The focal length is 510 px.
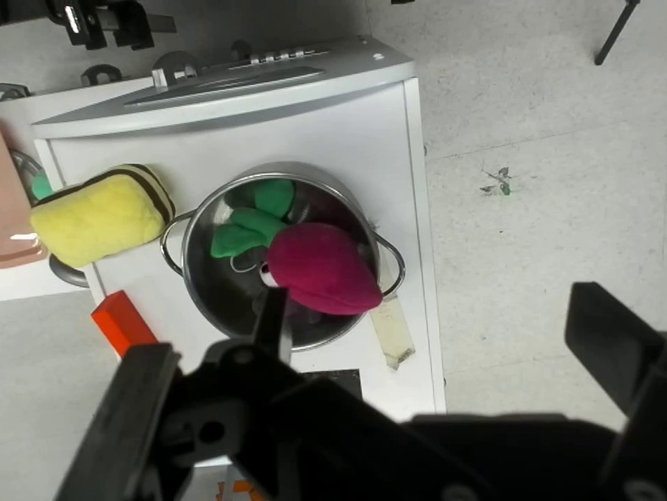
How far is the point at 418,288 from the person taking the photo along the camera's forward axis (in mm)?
368

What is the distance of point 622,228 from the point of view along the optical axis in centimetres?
117.9

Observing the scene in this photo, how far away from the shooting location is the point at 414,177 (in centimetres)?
33.6

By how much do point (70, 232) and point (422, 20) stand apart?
90.5cm

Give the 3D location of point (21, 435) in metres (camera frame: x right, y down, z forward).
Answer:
(-0.940, 0.560, 1.551)

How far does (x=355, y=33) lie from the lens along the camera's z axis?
1.034 metres

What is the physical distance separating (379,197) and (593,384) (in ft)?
4.181

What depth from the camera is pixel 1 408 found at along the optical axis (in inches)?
59.58

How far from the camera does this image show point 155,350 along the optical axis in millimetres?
109

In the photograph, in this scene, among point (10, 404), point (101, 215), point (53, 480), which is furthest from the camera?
point (53, 480)

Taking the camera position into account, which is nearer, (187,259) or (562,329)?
(187,259)

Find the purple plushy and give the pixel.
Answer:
(326,267)

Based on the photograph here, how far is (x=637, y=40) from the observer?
40.28 inches

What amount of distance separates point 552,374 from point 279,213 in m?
1.235

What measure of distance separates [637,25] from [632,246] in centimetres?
48.7

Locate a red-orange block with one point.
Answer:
(124, 323)

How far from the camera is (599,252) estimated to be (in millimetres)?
1203

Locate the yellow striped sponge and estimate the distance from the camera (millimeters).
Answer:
[105,219], 310 millimeters

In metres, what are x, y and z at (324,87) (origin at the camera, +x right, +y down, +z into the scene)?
(-0.005, -0.090, 0.281)

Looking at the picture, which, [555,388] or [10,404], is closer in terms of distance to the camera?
[555,388]
